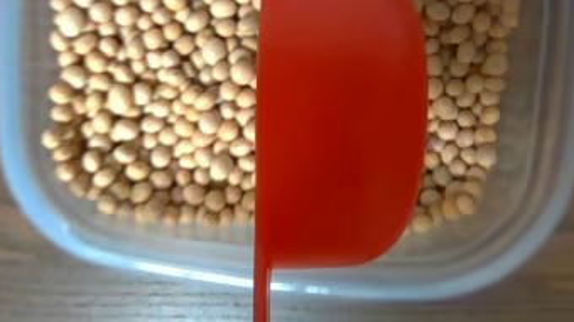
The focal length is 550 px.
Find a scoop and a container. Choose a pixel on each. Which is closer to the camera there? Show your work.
Scoop: pixel (341, 56), depth ≈ 9.3 cm
Container: pixel (446, 262), depth ≈ 15.0 cm
Comparison: 9.3 < 15.0
Closer: scoop
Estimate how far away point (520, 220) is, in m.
0.14
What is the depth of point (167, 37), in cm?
16.7
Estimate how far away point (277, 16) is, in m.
0.10
